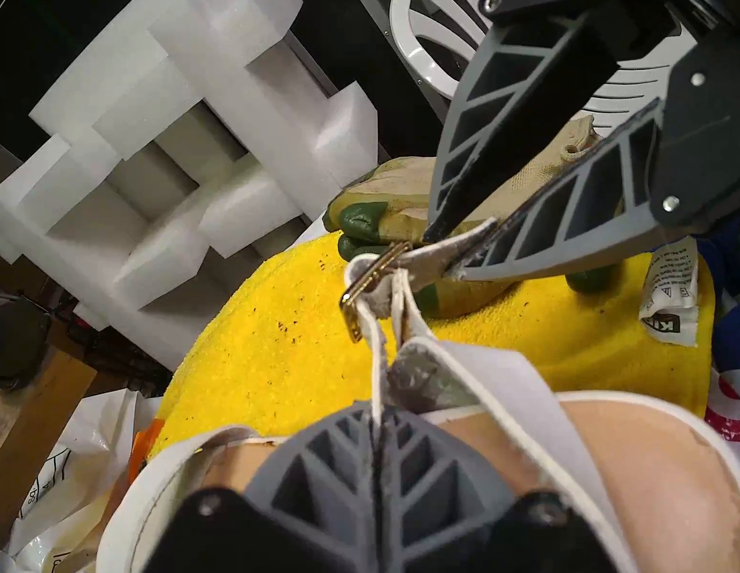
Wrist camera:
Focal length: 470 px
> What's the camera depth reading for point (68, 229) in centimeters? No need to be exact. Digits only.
97
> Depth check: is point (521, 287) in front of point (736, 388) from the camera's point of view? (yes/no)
no
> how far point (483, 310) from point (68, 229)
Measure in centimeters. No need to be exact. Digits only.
104
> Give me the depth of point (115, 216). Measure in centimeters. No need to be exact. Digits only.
109
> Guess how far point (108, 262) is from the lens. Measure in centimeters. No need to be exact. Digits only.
104
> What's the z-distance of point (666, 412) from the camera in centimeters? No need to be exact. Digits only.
8
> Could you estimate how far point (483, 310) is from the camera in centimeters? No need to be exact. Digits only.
22
